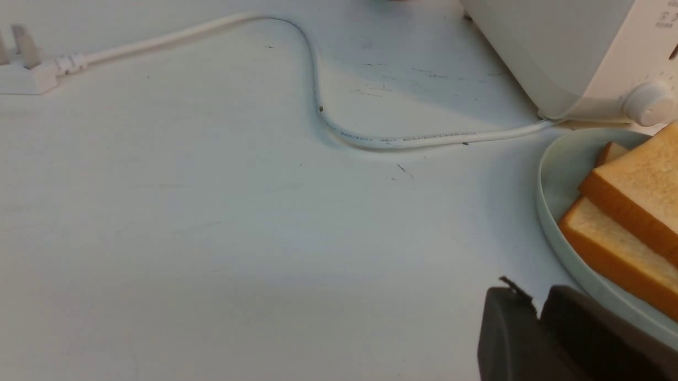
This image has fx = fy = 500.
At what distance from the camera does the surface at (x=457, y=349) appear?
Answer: 22.4cm
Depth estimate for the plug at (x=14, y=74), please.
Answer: 28.0cm
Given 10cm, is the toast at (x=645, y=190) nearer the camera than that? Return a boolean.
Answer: false
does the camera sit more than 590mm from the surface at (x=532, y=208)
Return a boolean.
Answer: false
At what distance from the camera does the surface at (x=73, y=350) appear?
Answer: 18.6cm
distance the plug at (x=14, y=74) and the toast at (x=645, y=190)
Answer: 36.0cm
